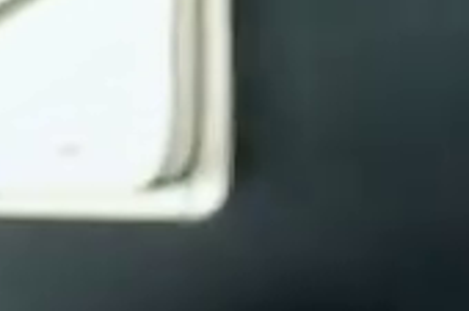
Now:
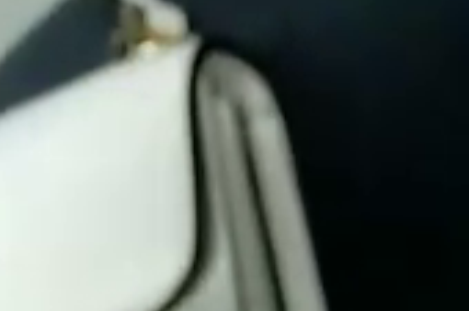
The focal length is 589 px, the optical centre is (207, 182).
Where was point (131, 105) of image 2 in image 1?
out of view
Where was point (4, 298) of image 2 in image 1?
out of view
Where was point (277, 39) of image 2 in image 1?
out of view
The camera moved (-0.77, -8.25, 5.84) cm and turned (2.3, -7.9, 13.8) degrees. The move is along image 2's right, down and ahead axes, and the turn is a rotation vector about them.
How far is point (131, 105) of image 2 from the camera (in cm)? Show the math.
Match in image 1: out of view, so can't triangulate
Estimated depth ≈ 11.5 cm
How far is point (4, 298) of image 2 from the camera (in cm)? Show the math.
Match in image 1: out of view, so can't triangulate
Estimated depth ≈ 12.2 cm
